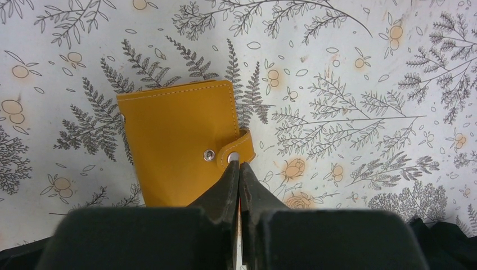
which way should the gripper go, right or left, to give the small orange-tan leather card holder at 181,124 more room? right
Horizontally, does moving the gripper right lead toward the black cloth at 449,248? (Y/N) Y
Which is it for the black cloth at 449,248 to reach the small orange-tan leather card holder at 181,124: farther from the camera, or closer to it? closer
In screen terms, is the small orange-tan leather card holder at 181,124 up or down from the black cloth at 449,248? up
